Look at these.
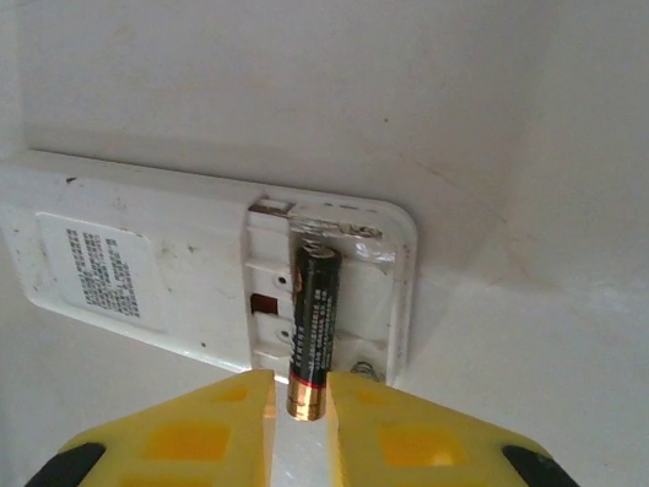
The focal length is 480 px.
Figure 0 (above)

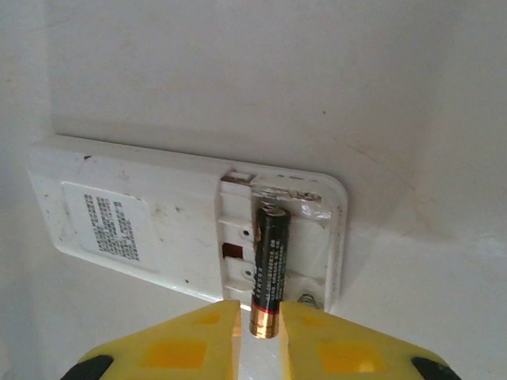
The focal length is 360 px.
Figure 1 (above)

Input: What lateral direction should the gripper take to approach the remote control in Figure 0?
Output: Left
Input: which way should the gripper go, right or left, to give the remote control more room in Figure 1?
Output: Right
